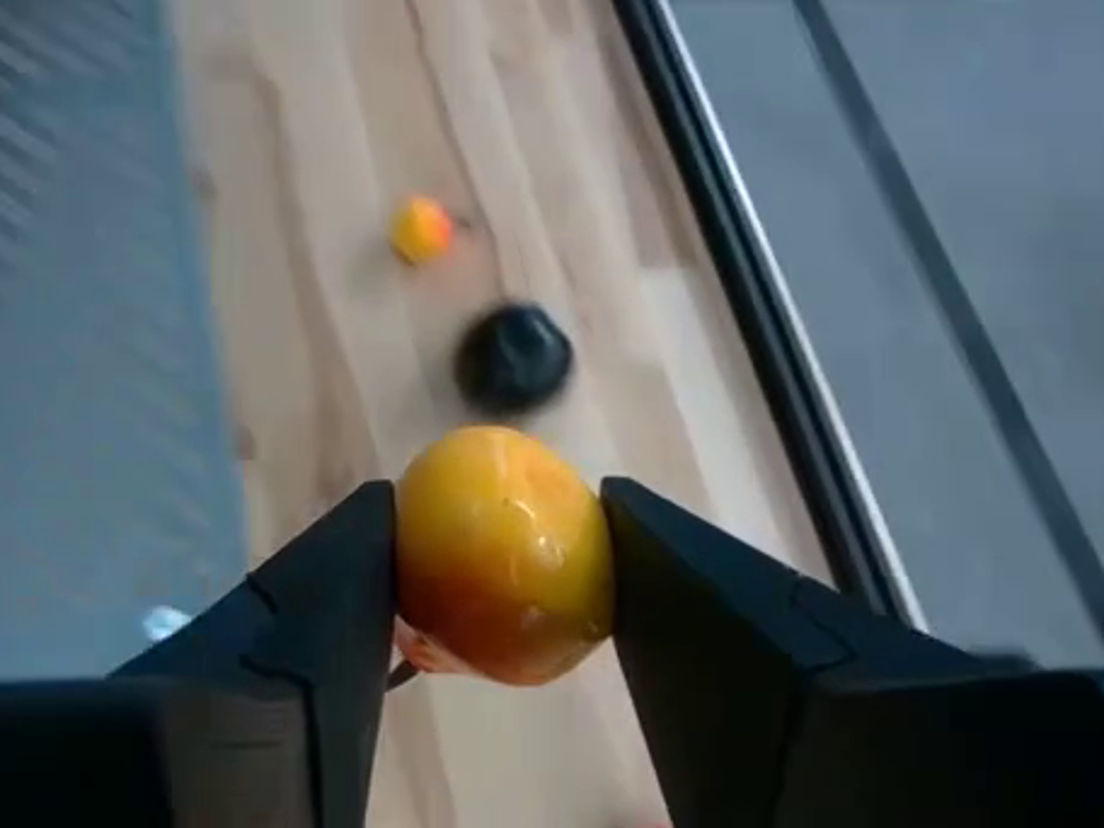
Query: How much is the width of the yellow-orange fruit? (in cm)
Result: Around 2.5 cm.
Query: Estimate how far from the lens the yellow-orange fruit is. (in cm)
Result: Around 9.0 cm.
